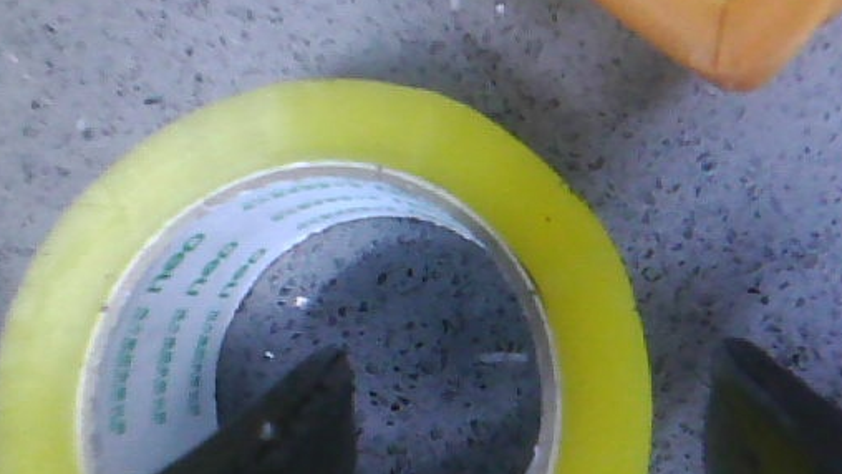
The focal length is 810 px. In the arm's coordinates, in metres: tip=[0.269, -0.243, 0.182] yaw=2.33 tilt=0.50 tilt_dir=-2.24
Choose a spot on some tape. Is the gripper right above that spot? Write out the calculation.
Tape: pixel (133, 290)
Spot straight below the gripper: (526, 425)
Offset right in the image ~ -0.070 m
Offset up in the image ~ 0.021 m
Image right, in the arm's axes = (cos(yaw), sin(yaw)) = (cos(2.33), sin(2.33)) = (-0.688, 0.725)
Image up, in the arm's axes = (-sin(yaw), cos(yaw)) = (-0.725, -0.688)
Move = offset right * image right + offset up * image up = -0.070 * (-0.688, 0.725) + 0.021 * (-0.725, -0.688) = (0.033, -0.065) m
Goal = tip + move = (0.269, -0.243) + (0.033, -0.065) = (0.302, -0.308) m
Length of the move = sqrt(0.033**2 + (-0.065)**2) = 0.073 m
Lined up (within 0.02 m)? 0.073 >= 0.02, so no
